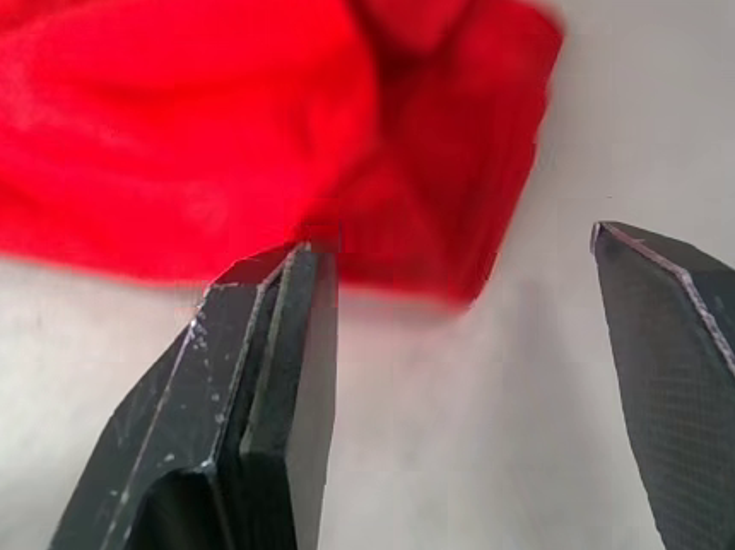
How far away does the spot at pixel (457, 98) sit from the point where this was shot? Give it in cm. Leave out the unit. 14.4
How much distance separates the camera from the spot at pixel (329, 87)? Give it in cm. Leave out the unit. 12.6
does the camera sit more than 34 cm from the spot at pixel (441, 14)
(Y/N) N
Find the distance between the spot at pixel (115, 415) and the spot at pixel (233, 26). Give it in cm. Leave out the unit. 8.4
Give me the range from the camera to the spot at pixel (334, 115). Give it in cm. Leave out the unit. 12.3
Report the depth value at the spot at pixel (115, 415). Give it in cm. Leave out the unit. 6.3
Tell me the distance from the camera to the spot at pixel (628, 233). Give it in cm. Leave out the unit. 9.4
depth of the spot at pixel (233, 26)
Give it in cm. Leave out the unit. 12.3
